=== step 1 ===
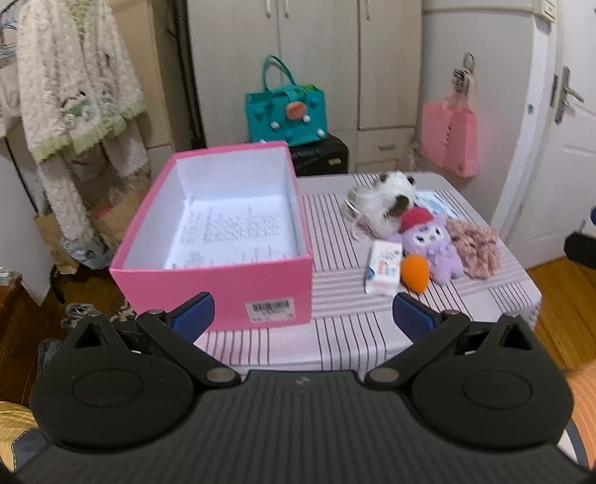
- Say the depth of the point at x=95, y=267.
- 1013 mm
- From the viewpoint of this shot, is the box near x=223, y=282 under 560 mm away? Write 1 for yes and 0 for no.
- 1
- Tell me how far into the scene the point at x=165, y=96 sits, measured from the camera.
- 1001 mm
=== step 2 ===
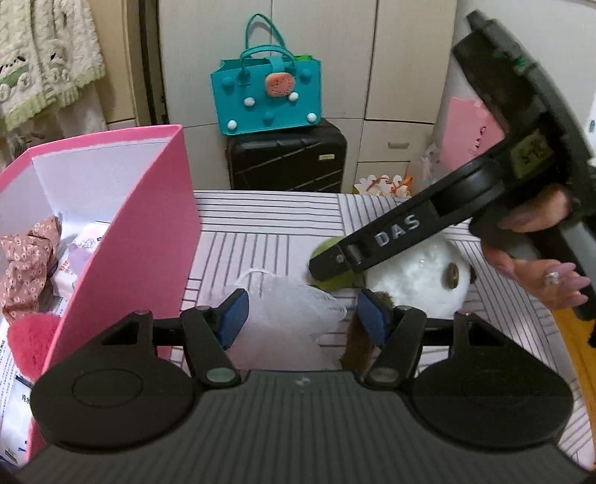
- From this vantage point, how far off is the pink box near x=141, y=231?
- 135 mm
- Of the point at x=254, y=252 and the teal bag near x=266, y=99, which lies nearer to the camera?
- The point at x=254, y=252
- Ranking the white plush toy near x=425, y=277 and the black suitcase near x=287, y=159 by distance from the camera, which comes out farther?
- The black suitcase
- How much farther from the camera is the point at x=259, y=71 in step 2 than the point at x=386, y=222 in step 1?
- 229 mm
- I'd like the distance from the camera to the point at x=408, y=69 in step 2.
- 832 mm
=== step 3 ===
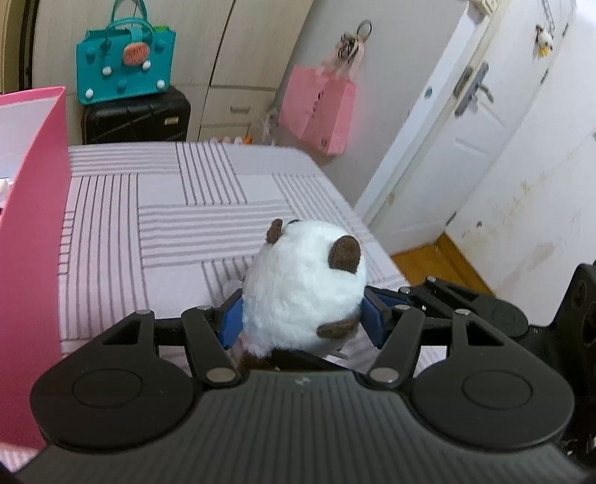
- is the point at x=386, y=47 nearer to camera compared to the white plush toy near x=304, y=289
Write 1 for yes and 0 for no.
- 0
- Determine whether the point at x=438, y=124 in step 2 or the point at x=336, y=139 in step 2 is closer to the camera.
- The point at x=336, y=139 in step 2
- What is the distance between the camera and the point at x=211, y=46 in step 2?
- 672 mm
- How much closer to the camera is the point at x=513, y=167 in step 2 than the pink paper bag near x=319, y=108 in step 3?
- 797 mm
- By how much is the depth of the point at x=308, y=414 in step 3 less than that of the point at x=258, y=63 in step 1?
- 884 mm
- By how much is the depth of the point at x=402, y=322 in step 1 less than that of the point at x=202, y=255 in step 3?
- 117 mm
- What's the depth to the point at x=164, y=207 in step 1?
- 381 mm
